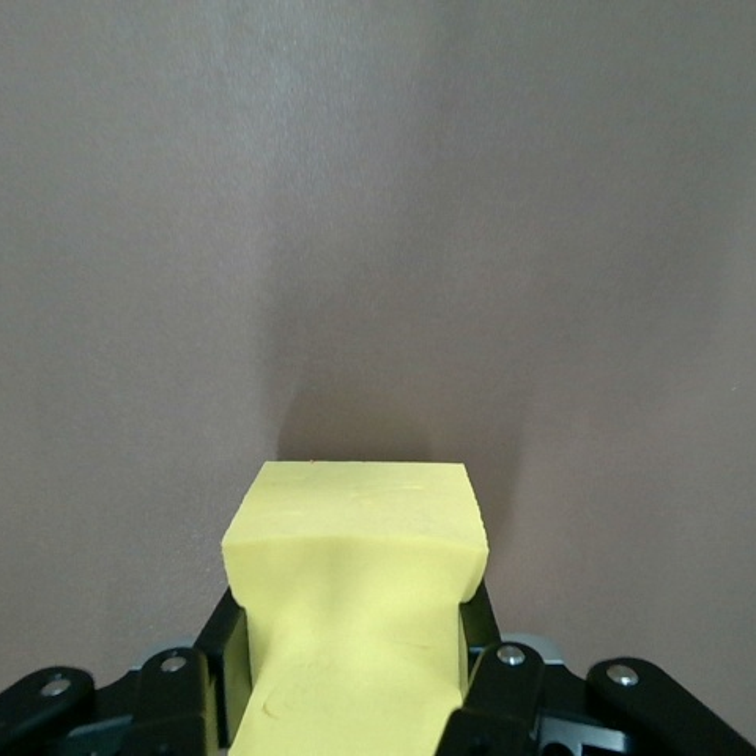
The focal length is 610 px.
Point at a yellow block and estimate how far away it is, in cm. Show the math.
Pixel: (356, 558)
Opposite edges: (246, 608), (457, 608)
Size in the image = 457 - 246 = 211 px
Physical size: about 4.9 cm
Depth = focal length * physical size / size in the image = 610 * 4.9 / 211 = 14.2 cm
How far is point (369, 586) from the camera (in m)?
0.140
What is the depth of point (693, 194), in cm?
19.3
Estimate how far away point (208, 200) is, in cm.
18.9
